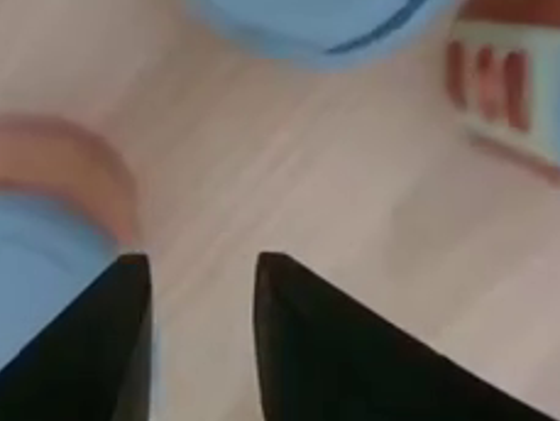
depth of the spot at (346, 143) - 23.2 cm
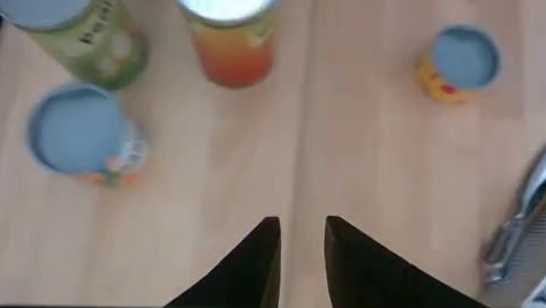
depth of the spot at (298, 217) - 33.2 cm
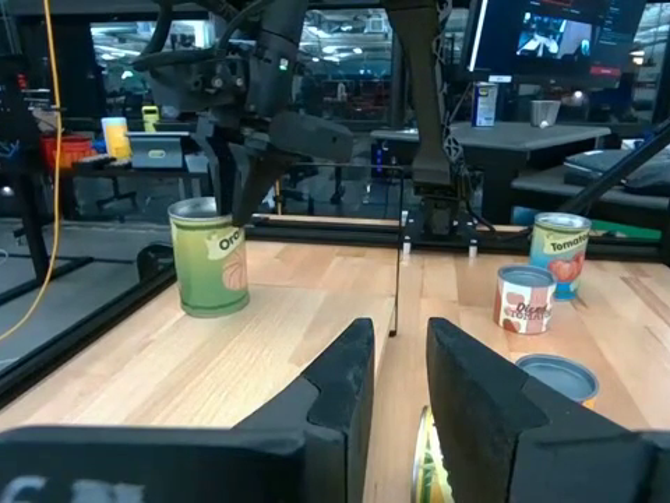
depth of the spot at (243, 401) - 30.9 cm
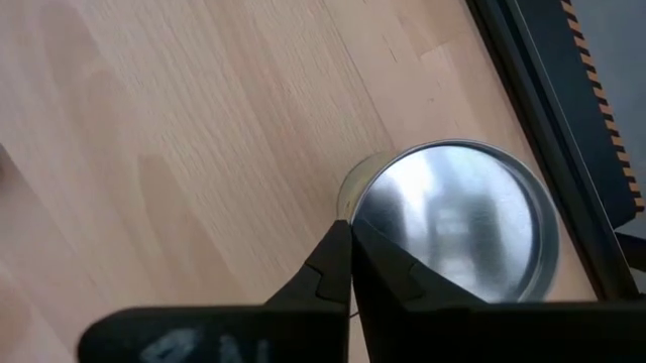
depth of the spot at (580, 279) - 27.2 cm
